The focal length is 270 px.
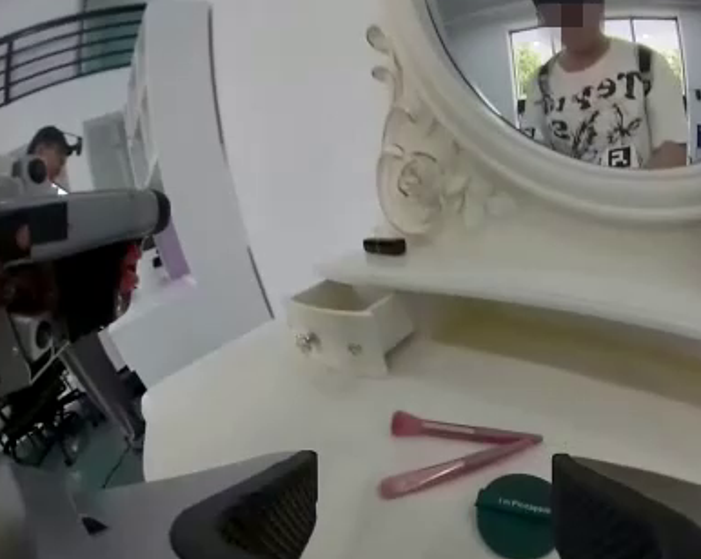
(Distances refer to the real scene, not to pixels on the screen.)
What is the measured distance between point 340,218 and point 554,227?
18.05 inches

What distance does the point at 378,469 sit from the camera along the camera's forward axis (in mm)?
171

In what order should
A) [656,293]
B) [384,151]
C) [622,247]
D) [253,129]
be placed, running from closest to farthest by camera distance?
1. [656,293]
2. [622,247]
3. [384,151]
4. [253,129]

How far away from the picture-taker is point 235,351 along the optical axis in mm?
434

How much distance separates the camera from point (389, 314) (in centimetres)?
28.4

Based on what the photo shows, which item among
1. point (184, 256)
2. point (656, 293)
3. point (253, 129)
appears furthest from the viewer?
point (184, 256)

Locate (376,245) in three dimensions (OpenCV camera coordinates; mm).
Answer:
(36, -48, 393)

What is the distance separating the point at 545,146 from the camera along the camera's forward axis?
22.4cm

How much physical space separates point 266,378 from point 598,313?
0.354 metres

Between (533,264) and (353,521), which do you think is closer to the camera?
(353,521)

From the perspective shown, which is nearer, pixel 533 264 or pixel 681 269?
pixel 681 269

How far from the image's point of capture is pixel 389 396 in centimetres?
24.2

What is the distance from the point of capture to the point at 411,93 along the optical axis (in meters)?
0.324

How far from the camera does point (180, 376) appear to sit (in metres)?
0.405

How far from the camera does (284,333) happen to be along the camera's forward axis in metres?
0.446

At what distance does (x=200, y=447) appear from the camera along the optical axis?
24.9 cm

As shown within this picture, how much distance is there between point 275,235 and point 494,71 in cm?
80.4

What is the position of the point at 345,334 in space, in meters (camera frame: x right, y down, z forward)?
(-0.005, 0.053, 0.268)

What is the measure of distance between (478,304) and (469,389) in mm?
154

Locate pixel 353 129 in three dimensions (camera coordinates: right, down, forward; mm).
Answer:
(-5, -281, 504)

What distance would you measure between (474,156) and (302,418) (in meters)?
0.335

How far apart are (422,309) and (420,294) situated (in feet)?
0.063

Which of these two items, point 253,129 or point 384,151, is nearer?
point 384,151
